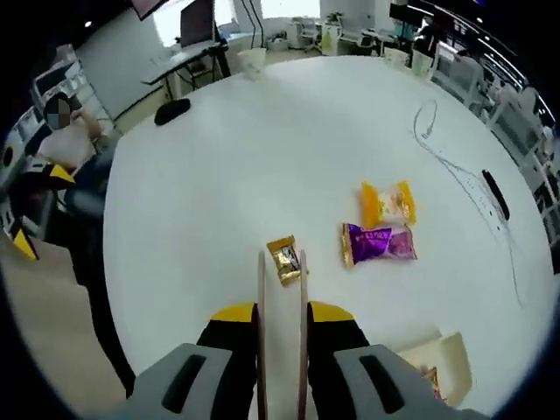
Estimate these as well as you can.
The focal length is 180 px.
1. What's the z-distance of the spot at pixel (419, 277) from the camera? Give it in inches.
6.0
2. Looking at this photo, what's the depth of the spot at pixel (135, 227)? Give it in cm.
20.8
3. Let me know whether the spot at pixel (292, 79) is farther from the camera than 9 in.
yes
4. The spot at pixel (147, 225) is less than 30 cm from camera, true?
yes
